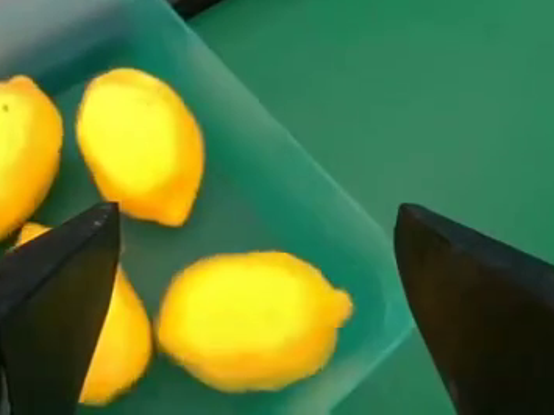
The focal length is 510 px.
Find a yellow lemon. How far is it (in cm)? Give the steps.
Position in the image: (256, 312)
Edges: (172, 281), (328, 359)
Size in the image = √((328 - 172)² + (359 - 281)²) = 174 px
Actual size ≈ 6.0 cm
Depth = focal length × actual size / size in the image = 510 × 6.0 / 174 = 17.6 cm
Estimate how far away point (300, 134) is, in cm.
25.7
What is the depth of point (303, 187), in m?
0.24
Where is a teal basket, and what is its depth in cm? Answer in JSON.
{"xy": [89, 24], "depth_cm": 22.8}
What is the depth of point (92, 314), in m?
0.09
